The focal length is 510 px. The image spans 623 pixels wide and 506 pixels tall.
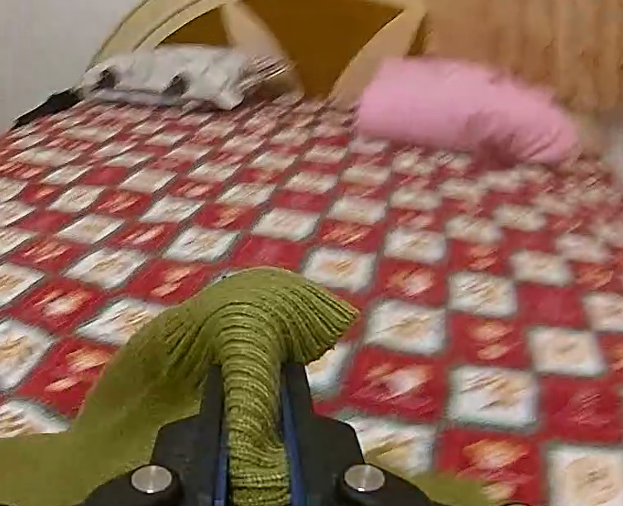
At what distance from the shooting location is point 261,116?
52.60 inches

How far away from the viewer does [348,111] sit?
1453 millimetres

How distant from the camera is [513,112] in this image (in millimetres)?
1092

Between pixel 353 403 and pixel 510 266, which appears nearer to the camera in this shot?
pixel 353 403

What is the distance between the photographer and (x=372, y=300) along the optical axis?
0.572 metres

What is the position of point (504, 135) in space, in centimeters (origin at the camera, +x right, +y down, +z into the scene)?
(44.6, -26.5, 108.4)

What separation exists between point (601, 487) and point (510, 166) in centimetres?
87.7

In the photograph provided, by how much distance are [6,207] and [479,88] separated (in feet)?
3.538

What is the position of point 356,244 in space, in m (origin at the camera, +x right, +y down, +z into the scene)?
(0.061, -0.012, 0.688)

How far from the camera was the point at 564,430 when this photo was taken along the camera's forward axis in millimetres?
394

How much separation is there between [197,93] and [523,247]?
98.6cm

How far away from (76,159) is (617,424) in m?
1.051

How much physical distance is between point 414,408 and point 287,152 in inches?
28.86

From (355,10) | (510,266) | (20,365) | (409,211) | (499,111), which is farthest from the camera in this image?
(355,10)

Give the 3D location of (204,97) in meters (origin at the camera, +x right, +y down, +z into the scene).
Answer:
(-0.289, -0.430, 1.336)

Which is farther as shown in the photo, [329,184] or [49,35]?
[49,35]

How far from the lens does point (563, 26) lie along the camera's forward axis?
4.371ft

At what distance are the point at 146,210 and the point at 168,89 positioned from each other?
75.1 centimetres

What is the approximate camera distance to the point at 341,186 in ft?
2.935

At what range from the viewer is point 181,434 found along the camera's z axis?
0.089 m

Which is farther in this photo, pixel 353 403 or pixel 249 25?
pixel 249 25

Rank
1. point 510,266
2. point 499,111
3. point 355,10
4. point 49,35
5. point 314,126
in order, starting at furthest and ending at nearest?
point 49,35 > point 355,10 > point 314,126 > point 499,111 > point 510,266

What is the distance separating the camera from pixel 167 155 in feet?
3.268
